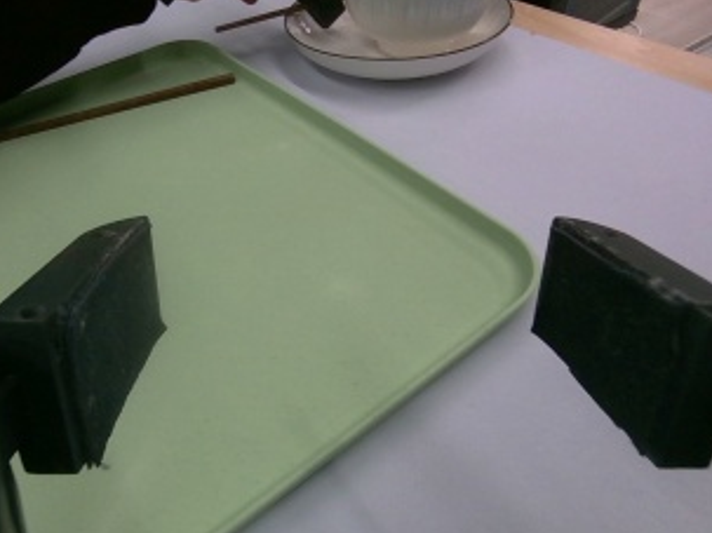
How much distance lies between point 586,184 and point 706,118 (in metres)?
0.113

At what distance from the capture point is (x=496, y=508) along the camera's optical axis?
179 mm

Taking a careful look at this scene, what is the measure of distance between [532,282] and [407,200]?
86mm

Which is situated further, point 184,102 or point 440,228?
point 184,102

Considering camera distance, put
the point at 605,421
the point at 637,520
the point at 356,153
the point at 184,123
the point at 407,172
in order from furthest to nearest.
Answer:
the point at 184,123
the point at 356,153
the point at 407,172
the point at 605,421
the point at 637,520

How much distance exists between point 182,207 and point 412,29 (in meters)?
0.238

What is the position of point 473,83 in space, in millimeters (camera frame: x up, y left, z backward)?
(138, -87, -389)

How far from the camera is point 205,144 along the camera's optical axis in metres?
0.339

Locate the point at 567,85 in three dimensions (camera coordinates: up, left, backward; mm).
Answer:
(132, -153, -380)

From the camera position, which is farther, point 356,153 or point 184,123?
point 184,123

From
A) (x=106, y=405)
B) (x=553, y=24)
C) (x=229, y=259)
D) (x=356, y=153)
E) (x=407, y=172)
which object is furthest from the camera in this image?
(x=553, y=24)

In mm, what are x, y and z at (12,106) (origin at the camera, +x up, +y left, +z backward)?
(122, 261, -369)

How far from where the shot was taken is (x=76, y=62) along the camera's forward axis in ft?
1.483

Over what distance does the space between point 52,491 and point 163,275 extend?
0.110 metres

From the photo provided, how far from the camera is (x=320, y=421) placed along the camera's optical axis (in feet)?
0.660

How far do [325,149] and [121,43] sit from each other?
290 mm

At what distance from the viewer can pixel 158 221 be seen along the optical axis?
0.938 ft

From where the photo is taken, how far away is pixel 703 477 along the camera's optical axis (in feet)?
0.608

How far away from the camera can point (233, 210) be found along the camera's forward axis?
0.291 meters

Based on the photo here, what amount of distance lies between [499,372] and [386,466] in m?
0.063

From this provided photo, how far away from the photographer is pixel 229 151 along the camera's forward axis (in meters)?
0.332

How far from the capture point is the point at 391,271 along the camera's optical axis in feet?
0.837

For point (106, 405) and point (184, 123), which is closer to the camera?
point (106, 405)
